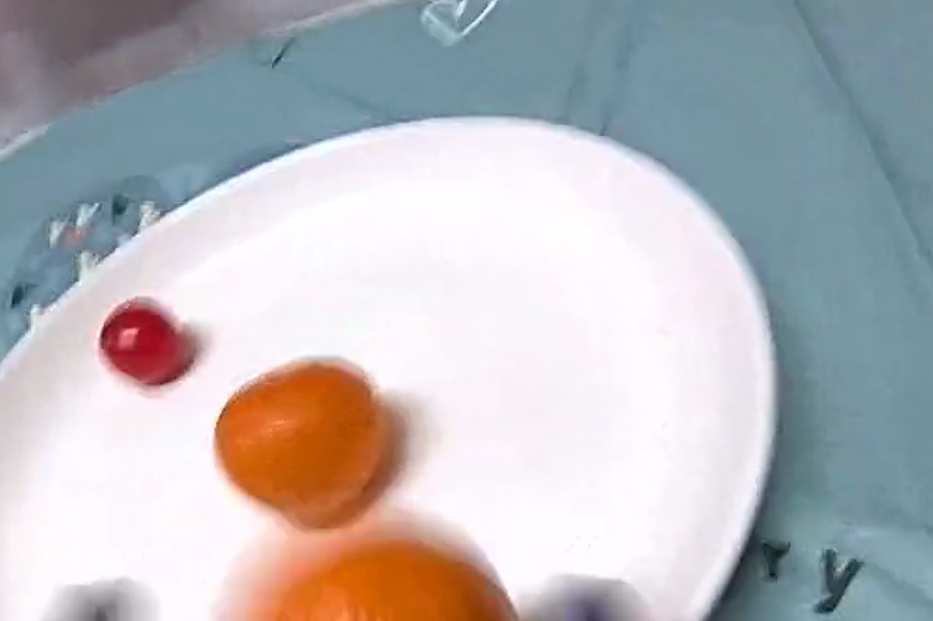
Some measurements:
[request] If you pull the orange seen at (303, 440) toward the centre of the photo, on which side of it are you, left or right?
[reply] Right.
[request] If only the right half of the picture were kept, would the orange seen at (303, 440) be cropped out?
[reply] Yes.
